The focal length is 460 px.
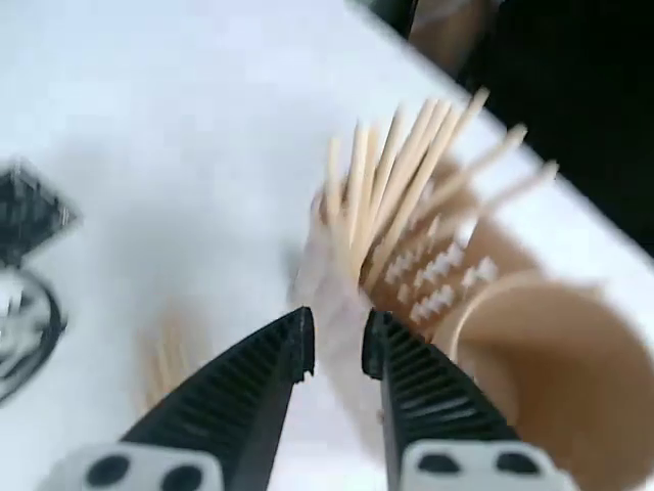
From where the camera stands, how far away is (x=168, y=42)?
38.0 cm

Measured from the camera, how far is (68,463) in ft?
0.24

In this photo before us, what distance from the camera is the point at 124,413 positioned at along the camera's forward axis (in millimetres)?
284

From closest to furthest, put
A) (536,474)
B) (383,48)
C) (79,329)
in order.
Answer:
(536,474) < (79,329) < (383,48)

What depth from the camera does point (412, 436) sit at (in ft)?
0.27

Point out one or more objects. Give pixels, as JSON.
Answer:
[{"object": "brown paper cup", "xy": [558, 354]}, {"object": "basket", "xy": [439, 276]}]

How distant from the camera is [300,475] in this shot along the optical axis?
0.29m

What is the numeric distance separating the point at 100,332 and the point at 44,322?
0.03 metres

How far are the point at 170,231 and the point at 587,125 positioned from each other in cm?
51.5

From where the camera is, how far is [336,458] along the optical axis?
0.972 ft

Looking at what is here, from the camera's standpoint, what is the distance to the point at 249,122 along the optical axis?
36.7cm

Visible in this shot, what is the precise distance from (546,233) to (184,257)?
0.934ft

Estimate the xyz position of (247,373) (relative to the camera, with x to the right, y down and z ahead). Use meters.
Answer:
(-0.020, 0.029, 0.104)

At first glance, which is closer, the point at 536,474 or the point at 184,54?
the point at 536,474

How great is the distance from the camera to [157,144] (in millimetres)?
347

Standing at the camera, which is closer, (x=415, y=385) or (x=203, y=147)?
(x=415, y=385)

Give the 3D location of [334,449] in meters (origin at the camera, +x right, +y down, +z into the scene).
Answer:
(-0.001, 0.131, 0.297)

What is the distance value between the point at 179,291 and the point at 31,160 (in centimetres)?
14.2
